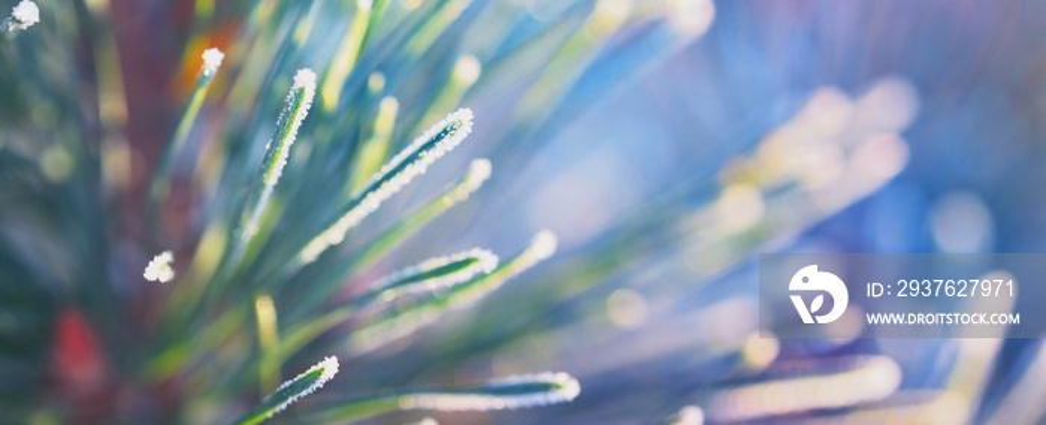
> Compute the norm of the vector from pixel (903, 335) to the frosted pine needle at (499, 394).
7.7 cm
> Is the frosted pine needle at (499, 394) out past 9.5 cm from the camera?
yep
> What depth would a depth sensor at the camera report for pixel (903, 335)?
18.9 cm
> depth from camera for pixel (516, 20)
16.1 cm
> In this picture, how far from the camera is pixel (341, 129)?
14.6 cm
